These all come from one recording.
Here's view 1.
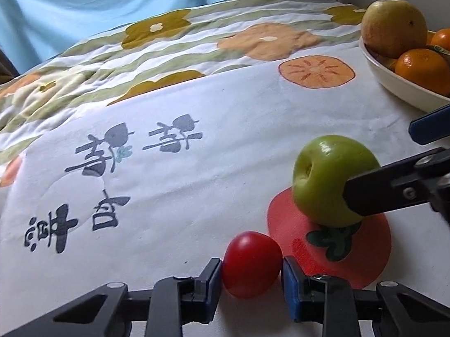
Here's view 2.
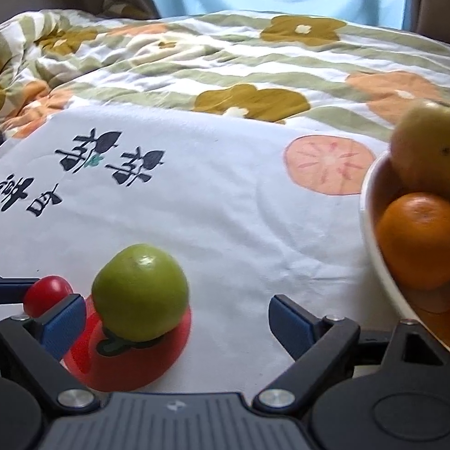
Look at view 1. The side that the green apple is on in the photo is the right.
